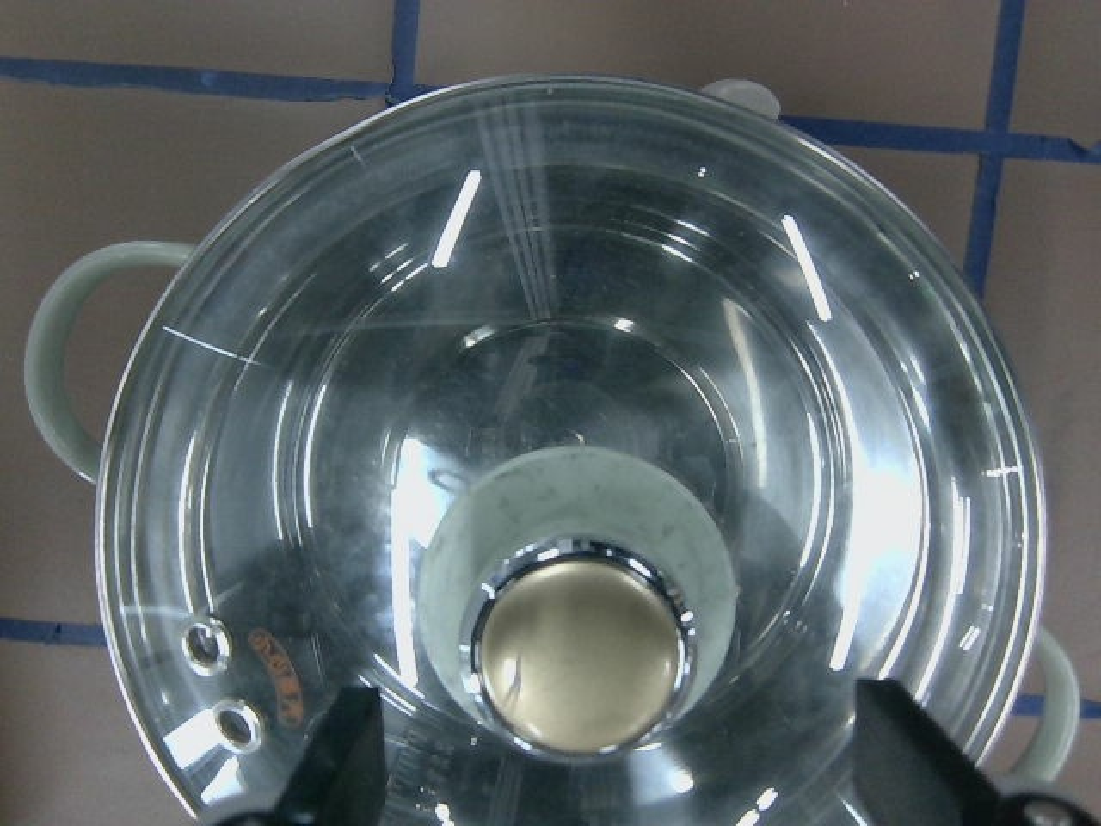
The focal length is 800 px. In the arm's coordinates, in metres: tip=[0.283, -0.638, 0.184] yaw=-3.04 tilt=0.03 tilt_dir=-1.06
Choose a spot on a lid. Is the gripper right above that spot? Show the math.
Lid: at (675, 425)
Going straight down, the gripper lands at: (614, 706)
Gap right in the picture ≈ 0.030 m
Gap up in the picture ≈ 0.046 m
Picture right, in the arm's axes = (cos(yaw), sin(yaw)) = (cos(-3.04), sin(-3.04)) = (-0.995, -0.101)
Picture up, in the arm's axes = (-sin(yaw), cos(yaw)) = (0.101, -0.995)
Move = gap right · picture right + gap up · picture up = 0.030 · (-0.995, -0.101) + 0.046 · (0.101, -0.995) = (-0.025, -0.049) m
New position = tip + move = (0.283, -0.638) + (-0.025, -0.049) = (0.258, -0.687) m
Distance to move = √((-0.025)² + (-0.049)²) = 0.055 m
Lined up (within 0.02 m)? 0.055 ≥ 0.02, so no
